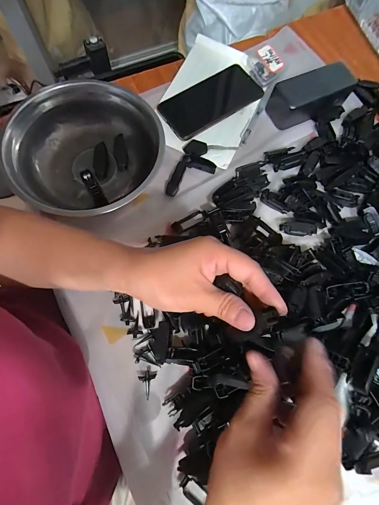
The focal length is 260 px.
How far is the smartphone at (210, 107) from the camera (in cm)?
43.5
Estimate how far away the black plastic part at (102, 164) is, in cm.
39.4
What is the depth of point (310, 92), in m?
0.402
